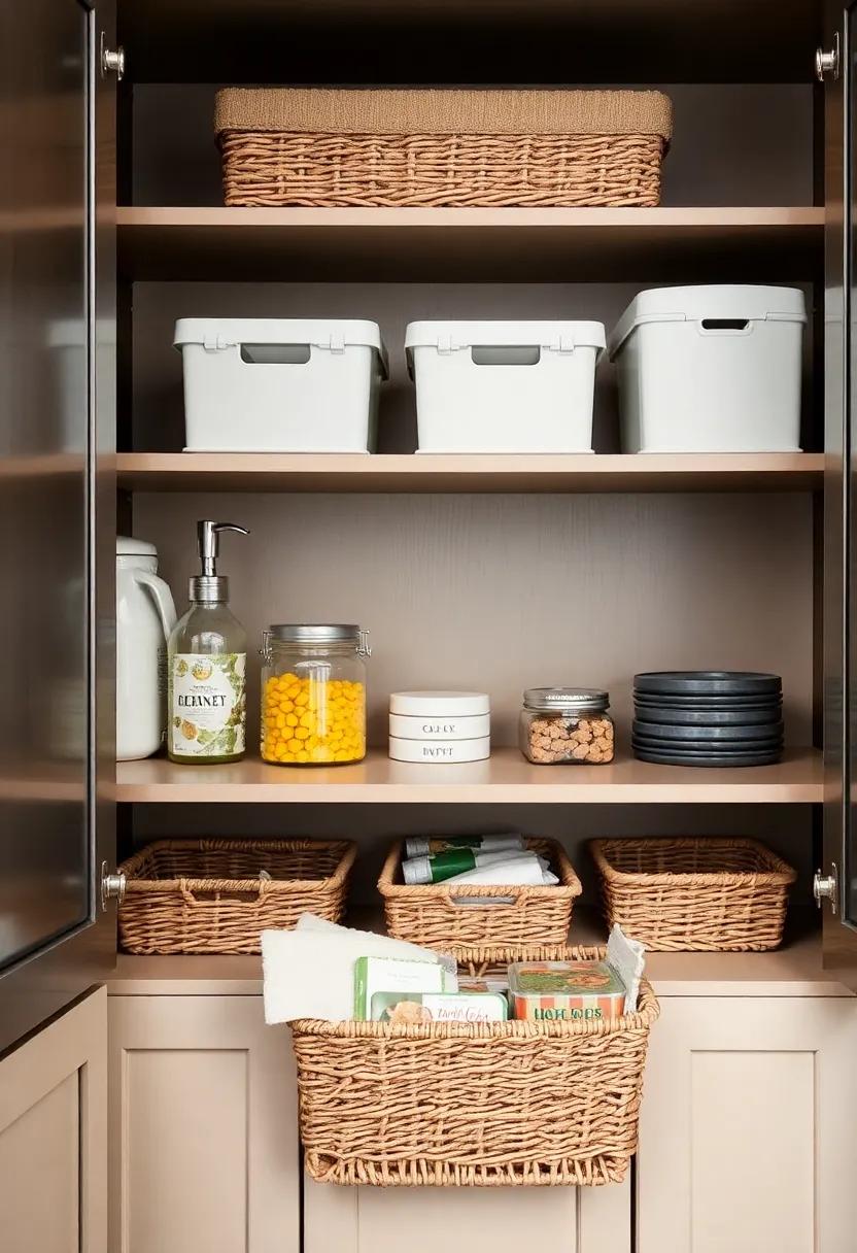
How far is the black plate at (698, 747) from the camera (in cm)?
158.1
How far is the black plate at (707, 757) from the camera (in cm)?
157.6
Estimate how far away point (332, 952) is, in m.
1.29
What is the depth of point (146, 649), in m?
1.61
